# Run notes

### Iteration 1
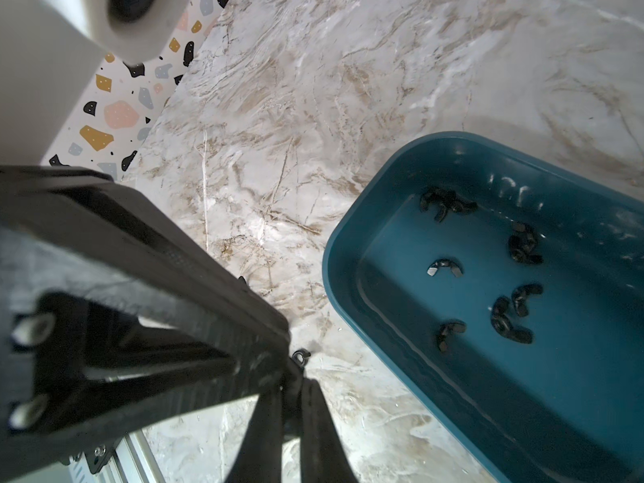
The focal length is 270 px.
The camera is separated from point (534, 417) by 213 millimetres.
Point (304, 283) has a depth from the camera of 305 millimetres.

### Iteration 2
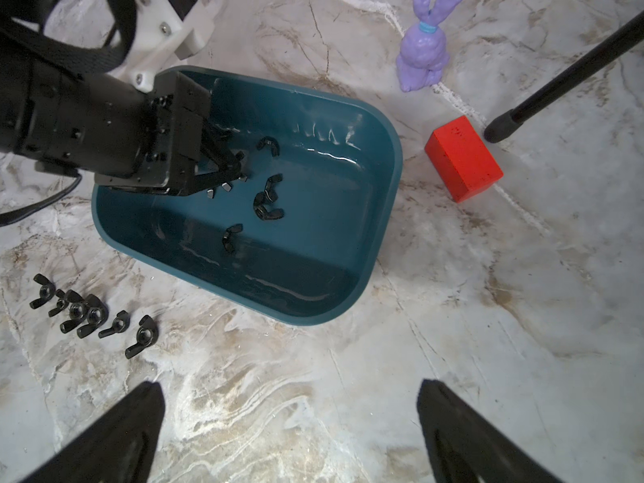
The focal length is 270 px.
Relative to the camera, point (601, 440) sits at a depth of 216 millimetres.
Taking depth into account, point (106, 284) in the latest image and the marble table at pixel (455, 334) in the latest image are 341 millimetres apart.
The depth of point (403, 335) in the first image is 253 millimetres.
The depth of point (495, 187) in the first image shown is 241 millimetres.
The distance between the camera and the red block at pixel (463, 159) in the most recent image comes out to 233 millimetres.
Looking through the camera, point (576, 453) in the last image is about 215 millimetres away.
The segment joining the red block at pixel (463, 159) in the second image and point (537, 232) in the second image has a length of 85 millimetres.
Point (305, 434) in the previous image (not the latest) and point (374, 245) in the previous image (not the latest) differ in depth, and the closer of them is point (305, 434) in the previous image (not the latest).
